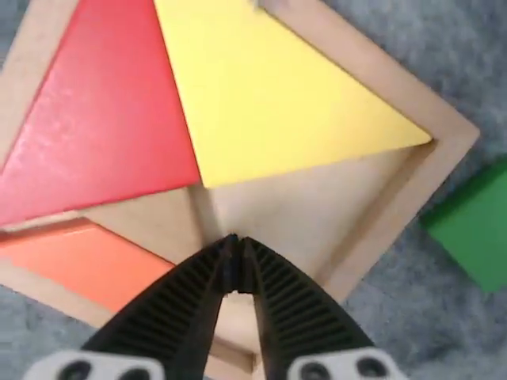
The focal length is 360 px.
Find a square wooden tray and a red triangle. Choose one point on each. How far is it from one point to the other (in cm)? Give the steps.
Square wooden tray: pixel (333, 217), depth: about 12.3 cm
Red triangle: pixel (103, 138), depth: about 10.5 cm
Difference across the image: about 7.5 cm
Depth difference = 12.3 - 10.5 = 1.8 cm
Straight-line distance = sqrt(difference across the image^2 + depth difference^2) = sqrt(7.5^2 + 1.8^2) = 7.7 cm
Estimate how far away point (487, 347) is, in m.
0.146
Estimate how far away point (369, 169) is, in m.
0.117
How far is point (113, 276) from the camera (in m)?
0.121
